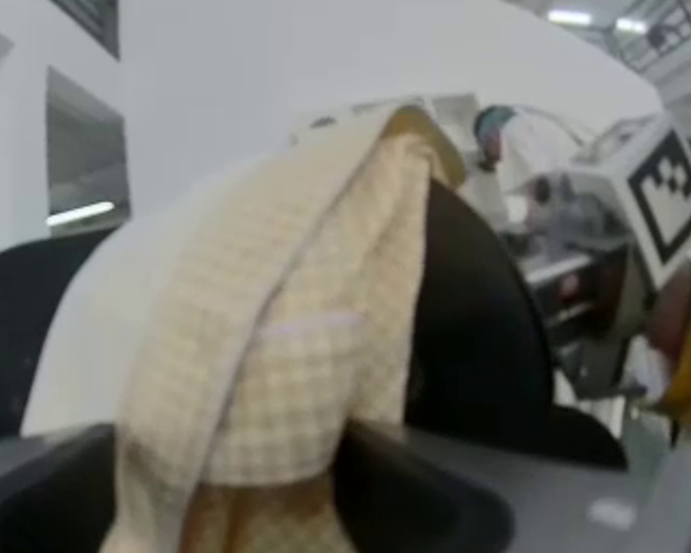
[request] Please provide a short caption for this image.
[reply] A gripper handles a beige checked cloth in a busy indoor workspace.
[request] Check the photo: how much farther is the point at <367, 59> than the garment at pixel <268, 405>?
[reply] 1.806 m
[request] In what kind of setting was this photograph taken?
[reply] An indoor workspace with white walls
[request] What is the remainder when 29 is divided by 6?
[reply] The remainder is 5.
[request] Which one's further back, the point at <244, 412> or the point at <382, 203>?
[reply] The point at <382, 203>
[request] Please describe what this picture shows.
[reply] A beige checked piece of fabric hangs in front of the camera between dark gripper fingers, with white and black surfaces behind it and people and equipment in the background.
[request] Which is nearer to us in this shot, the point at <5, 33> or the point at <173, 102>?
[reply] The point at <5, 33>
